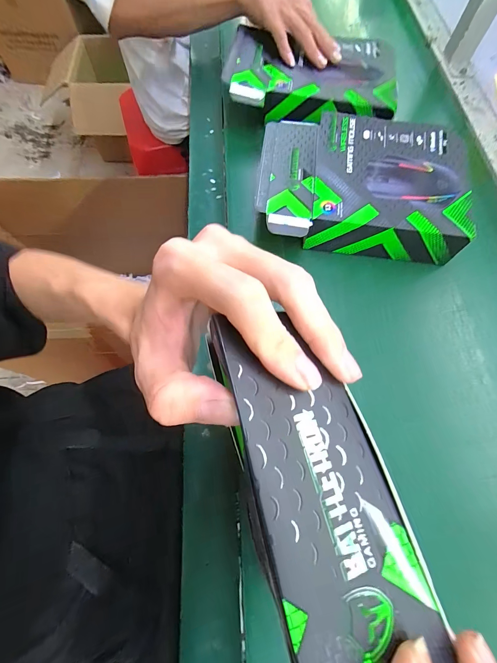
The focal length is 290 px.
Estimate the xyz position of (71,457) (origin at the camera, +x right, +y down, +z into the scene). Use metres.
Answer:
(-0.218, 0.155, 0.357)

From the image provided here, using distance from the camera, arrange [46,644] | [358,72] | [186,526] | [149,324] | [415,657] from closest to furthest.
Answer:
1. [415,657]
2. [149,324]
3. [186,526]
4. [46,644]
5. [358,72]

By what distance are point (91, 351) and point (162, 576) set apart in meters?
0.48

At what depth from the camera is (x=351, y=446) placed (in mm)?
115

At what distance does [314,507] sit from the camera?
0.327 ft

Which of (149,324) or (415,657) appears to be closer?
(415,657)

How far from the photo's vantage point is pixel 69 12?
126.4 centimetres

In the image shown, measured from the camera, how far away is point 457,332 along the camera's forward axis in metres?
0.34

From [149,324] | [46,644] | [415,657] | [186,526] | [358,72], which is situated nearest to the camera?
[415,657]

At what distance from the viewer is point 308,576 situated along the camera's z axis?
9.0 cm

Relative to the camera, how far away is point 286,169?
352 mm

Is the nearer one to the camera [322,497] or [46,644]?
[322,497]

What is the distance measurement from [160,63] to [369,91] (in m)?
0.53

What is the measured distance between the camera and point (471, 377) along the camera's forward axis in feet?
1.04

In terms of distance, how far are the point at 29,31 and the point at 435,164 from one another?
1.97 m

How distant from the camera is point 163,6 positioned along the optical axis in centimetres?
45.0

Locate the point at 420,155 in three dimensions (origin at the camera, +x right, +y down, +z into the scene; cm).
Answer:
(20.9, -21.3, 35.0)

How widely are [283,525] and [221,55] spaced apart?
69.2cm

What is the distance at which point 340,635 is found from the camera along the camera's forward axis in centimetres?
8.6

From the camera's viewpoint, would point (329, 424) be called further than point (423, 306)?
No

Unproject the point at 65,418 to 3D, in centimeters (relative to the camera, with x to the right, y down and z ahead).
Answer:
(-24.1, 11.4, 38.1)

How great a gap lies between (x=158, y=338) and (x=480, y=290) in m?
0.39

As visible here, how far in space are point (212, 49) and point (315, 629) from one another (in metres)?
0.72
